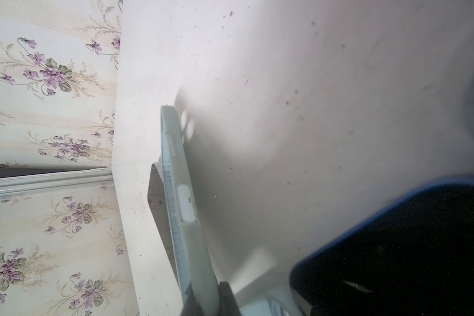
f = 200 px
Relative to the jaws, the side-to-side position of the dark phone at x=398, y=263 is 54 millimetres right.
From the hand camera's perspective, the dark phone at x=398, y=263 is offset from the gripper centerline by 42 millimetres up.
